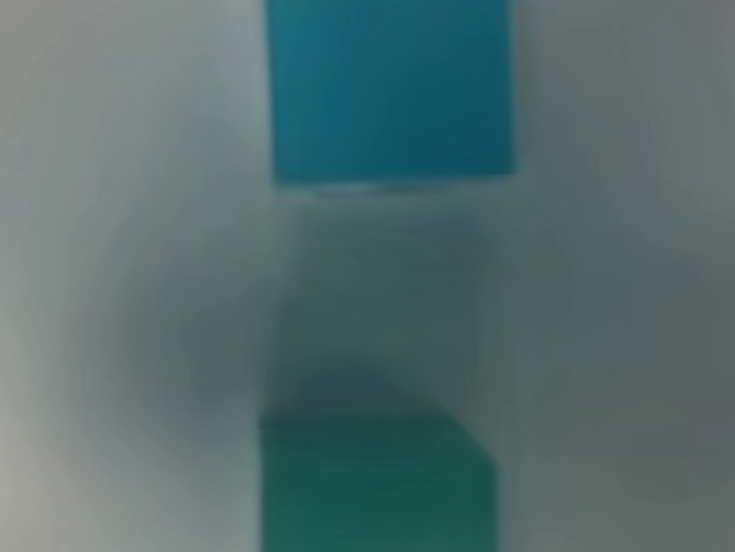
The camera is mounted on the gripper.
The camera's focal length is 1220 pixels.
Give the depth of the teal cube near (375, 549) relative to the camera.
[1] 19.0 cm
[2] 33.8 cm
1
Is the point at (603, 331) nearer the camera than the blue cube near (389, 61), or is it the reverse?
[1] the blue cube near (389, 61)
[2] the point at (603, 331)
1
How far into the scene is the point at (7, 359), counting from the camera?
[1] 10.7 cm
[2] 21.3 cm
2
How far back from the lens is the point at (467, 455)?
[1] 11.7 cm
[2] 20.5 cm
2
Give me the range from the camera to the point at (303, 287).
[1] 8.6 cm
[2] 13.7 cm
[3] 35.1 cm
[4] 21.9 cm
4
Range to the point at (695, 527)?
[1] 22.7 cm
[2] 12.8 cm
1
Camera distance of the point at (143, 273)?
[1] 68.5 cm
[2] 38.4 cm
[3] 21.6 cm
3
